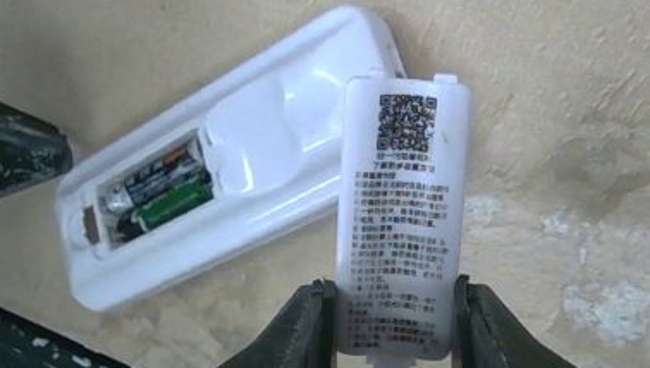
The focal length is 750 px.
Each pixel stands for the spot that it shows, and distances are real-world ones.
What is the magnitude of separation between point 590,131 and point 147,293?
148mm

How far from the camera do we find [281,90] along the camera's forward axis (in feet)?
0.676

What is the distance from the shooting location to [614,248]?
0.636ft

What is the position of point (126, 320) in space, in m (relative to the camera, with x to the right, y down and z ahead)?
(-0.071, 0.049, 0.283)

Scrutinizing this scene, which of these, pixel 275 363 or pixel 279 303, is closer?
pixel 275 363

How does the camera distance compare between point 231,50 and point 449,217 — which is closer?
point 449,217

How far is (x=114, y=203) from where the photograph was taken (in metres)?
0.240

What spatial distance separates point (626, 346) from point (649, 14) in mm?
91

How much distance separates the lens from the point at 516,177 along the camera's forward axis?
0.658 feet

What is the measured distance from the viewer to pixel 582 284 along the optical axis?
0.201 meters

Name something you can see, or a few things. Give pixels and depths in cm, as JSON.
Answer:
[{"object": "white battery cover", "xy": [401, 214], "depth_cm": 14.2}, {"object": "remote", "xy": [233, 153], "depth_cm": 21.6}]

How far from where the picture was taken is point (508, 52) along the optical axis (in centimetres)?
19.2

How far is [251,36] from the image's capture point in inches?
8.87

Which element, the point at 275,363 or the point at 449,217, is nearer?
the point at 275,363

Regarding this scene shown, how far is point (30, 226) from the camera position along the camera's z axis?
0.954 ft

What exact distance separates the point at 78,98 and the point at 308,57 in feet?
0.324

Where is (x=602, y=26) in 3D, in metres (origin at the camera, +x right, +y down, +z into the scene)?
(0.070, -0.039, 0.179)

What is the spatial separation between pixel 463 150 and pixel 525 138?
0.206 feet
